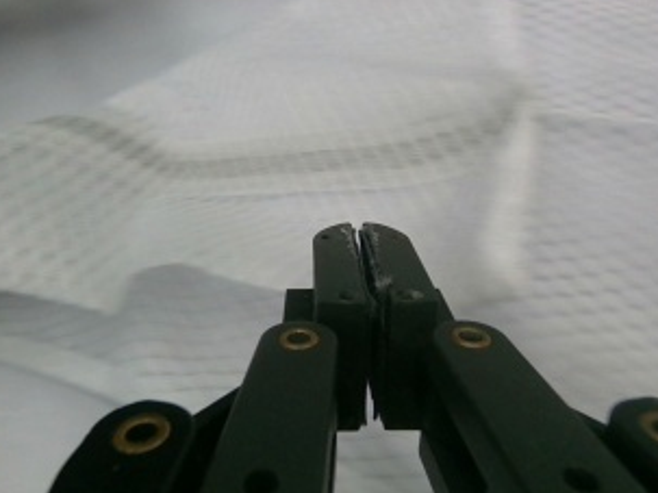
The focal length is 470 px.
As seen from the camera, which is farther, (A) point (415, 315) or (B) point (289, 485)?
(A) point (415, 315)

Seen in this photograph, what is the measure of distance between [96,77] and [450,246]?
22.5 cm

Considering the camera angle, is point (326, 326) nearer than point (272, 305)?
Yes

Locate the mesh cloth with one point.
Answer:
(305, 129)

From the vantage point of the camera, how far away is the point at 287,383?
0.063 m

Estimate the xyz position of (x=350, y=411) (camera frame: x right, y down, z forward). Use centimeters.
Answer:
(0.4, 2.9, 8.1)

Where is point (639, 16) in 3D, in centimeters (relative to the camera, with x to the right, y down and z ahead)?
(12.8, -9.5, 19.4)

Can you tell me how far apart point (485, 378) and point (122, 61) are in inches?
10.94

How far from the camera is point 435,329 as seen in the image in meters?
0.075

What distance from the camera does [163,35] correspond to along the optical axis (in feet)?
0.889

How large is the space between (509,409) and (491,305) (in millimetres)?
101

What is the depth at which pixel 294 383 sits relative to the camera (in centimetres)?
6.3

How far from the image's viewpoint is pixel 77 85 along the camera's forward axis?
0.885 ft

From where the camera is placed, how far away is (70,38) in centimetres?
29.5

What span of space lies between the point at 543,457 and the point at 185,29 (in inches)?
11.14

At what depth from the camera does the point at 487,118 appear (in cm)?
18.8

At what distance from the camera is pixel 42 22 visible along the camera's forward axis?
0.313 meters

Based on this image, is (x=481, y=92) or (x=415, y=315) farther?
(x=481, y=92)
